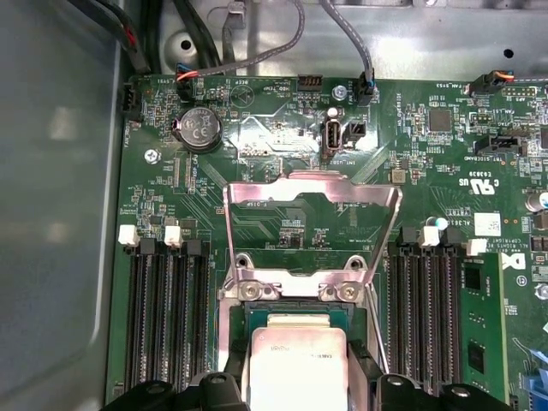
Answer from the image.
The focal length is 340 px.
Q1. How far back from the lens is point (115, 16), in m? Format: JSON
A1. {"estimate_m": 0.143}

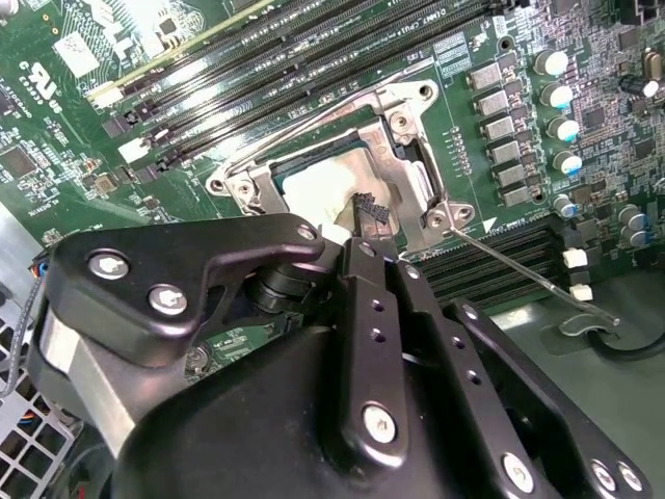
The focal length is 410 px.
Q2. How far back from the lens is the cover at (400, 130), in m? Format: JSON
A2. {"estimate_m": 0.159}

